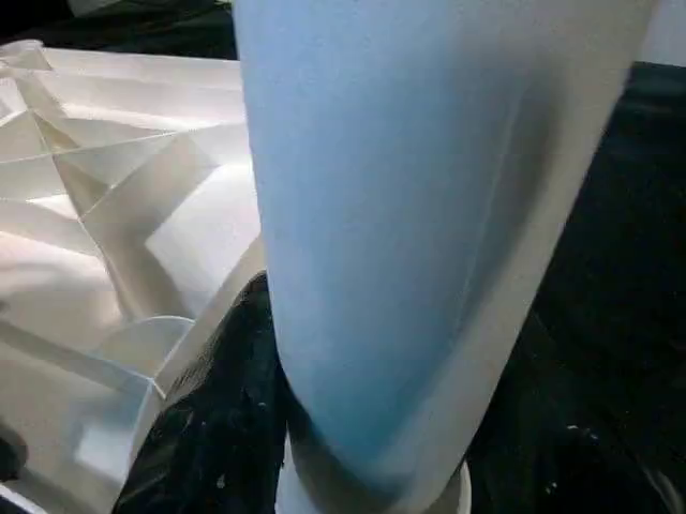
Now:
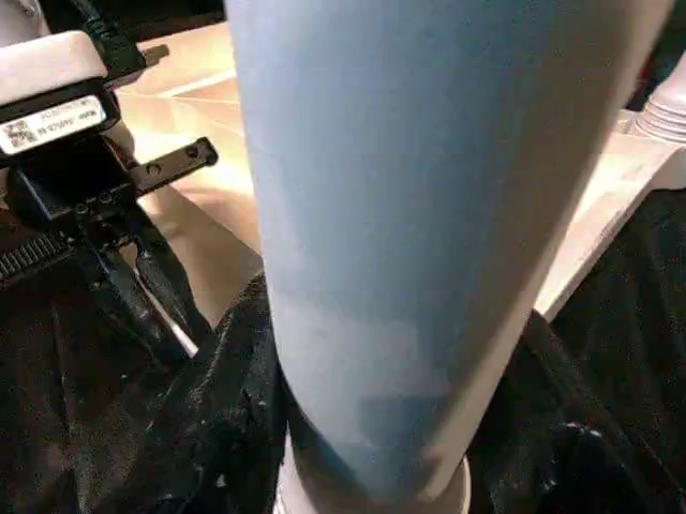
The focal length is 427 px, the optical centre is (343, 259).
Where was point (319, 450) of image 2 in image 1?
on the gripper
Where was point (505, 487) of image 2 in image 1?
on the gripper
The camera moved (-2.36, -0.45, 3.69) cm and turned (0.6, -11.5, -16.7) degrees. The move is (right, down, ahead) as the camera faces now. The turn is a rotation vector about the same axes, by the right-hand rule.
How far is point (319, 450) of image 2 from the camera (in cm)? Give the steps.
In image 1: it moves with the camera, so can't triangulate
Depth ≈ 7.7 cm
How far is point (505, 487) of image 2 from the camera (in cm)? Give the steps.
In image 1: it moves with the camera, so can't triangulate
Depth ≈ 7.4 cm
